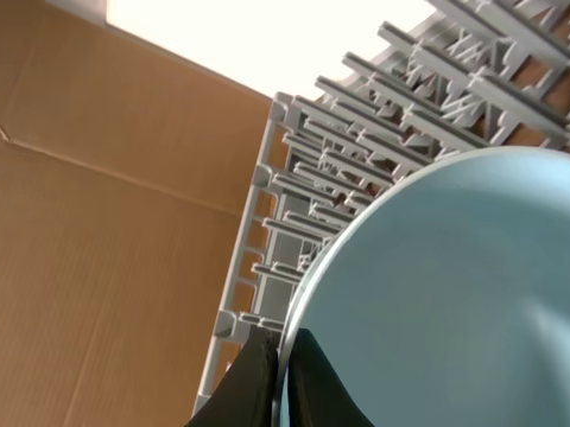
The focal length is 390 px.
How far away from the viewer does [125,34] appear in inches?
23.18

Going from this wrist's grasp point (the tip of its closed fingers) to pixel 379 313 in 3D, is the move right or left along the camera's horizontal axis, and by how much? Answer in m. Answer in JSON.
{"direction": "right", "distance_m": 0.031}

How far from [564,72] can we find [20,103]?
24.14 inches

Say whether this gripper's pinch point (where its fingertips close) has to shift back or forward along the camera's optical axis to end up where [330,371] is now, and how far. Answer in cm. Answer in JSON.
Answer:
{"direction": "back", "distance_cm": 2.1}

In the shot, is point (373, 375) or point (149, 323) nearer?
point (373, 375)

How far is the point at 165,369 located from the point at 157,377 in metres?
0.016

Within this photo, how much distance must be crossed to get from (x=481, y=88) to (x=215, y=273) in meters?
0.488

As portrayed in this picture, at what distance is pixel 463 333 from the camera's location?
4.75 inches

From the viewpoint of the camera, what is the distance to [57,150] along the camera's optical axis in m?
0.536

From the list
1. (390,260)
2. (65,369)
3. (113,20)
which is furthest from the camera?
(113,20)

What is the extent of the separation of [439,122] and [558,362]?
0.186 metres

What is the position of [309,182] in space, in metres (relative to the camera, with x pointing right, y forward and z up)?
(0.030, 0.479, 0.039)

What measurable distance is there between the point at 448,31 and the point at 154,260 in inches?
18.85

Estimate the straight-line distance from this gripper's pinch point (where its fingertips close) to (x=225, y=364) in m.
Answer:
0.384

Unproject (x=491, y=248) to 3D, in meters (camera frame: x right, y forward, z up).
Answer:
(0.061, 0.115, -0.010)

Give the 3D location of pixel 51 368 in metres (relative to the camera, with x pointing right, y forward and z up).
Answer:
(-0.317, 0.512, -0.211)

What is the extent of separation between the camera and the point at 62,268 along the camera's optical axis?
526 mm

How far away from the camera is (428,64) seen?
0.283m

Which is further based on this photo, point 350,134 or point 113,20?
point 113,20

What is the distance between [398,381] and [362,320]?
2.3 cm

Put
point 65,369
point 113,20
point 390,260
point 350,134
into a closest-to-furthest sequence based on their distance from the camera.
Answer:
point 390,260
point 350,134
point 65,369
point 113,20

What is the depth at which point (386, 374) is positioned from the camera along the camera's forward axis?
4.59 inches

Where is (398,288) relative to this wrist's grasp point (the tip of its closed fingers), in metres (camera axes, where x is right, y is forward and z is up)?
(0.037, 0.020, 0.012)

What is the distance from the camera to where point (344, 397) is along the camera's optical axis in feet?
0.215

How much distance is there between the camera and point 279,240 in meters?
0.480

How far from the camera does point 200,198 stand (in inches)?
24.32

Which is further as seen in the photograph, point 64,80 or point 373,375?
point 64,80
